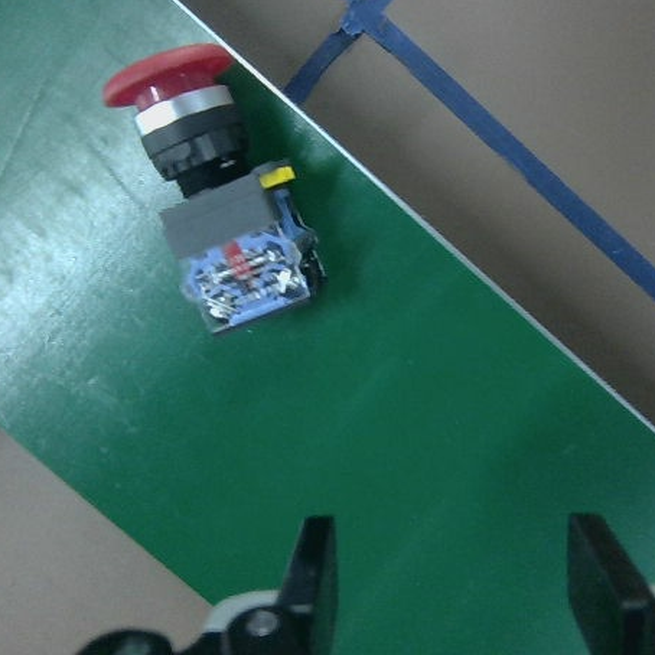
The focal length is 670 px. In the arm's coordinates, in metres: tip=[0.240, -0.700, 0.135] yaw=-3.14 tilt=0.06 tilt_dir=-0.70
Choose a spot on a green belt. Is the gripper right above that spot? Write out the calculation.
Green belt: pixel (413, 424)
Going straight down, the gripper lands at: (446, 466)
Offset right in the image ≈ -0.011 m
Offset up in the image ≈ 0.015 m
Image right, in the arm's axes = (cos(yaw), sin(yaw)) = (cos(-3.14), sin(-3.14)) = (-1.000, -0.002)
Image up, in the arm's axes = (-sin(yaw), cos(yaw)) = (0.002, -1.000)
Move = offset right × image right + offset up × image up = -0.011 × (-1.000, -0.002) + 0.015 × (0.002, -1.000) = (0.011, -0.015) m
Target = tip + move = (0.240, -0.700) + (0.011, -0.015) = (0.251, -0.715) m
Length of the move = √(0.011² + (-0.015)²) = 0.019 m
Lined up (within 0.02 m)? 0.019 < 0.02, so yes
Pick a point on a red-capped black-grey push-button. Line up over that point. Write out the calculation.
Red-capped black-grey push-button: pixel (227, 217)
Going straight down, the gripper lands at: (446, 466)
Offset right in the image ≈ -0.063 m
Offset up in the image ≈ 0.083 m
Image right, in the arm's axes = (cos(yaw), sin(yaw)) = (cos(-3.14), sin(-3.14)) = (-1.000, -0.002)
Image up, in the arm's axes = (-sin(yaw), cos(yaw)) = (0.002, -1.000)
Move = offset right × image right + offset up × image up = -0.063 × (-1.000, -0.002) + 0.083 × (0.002, -1.000) = (0.063, -0.083) m
Target = tip + move = (0.240, -0.700) + (0.063, -0.083) = (0.303, -0.783) m
Length of the move = √(0.063² + (-0.083)²) = 0.104 m
Already lined up (within 0.02 m)? 0.104 ≥ 0.02, so no
